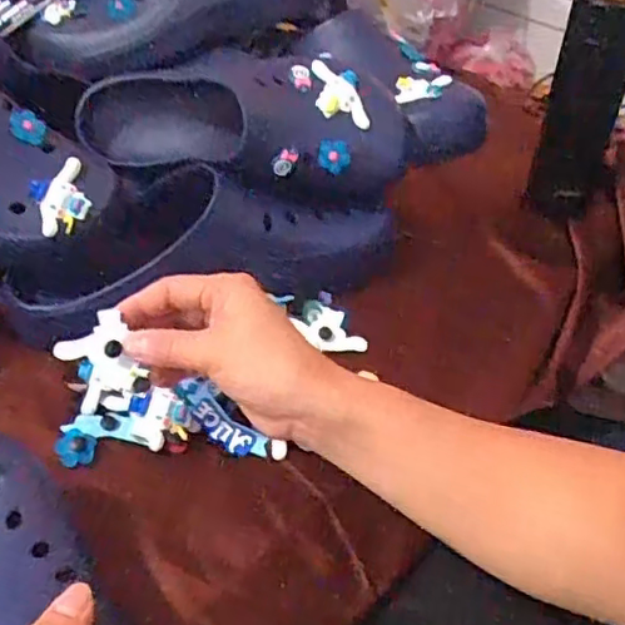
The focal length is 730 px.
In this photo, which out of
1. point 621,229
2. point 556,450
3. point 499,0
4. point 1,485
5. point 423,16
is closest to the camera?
point 1,485

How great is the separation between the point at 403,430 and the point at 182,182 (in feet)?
0.84

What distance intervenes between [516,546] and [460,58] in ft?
4.31

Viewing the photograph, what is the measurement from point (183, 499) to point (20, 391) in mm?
141

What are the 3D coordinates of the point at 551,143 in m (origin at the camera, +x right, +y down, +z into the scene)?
(0.233, -0.165, 0.708)

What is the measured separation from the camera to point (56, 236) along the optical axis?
0.52 m

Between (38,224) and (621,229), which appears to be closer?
(38,224)

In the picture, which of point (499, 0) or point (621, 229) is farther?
point (499, 0)

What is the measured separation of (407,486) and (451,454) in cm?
3.1

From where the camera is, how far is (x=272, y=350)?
409 mm

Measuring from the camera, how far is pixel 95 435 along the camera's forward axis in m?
0.48

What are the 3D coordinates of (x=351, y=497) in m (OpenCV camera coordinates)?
(0.025, 0.121, 0.477)

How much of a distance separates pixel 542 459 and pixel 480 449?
3.7 centimetres

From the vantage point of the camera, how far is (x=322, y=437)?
409 millimetres

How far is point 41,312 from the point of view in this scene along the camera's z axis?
527 millimetres

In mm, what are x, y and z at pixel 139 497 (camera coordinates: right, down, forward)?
(-109, 117, 461)

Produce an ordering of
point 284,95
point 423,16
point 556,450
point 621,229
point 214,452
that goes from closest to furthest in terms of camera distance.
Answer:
point 556,450 → point 214,452 → point 284,95 → point 621,229 → point 423,16

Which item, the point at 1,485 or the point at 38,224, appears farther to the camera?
the point at 38,224

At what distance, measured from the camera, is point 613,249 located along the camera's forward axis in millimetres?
651

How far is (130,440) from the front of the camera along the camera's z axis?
48.6 cm

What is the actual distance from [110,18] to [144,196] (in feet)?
0.86

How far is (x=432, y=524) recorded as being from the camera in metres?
0.42

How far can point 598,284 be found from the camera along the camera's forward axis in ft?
2.12
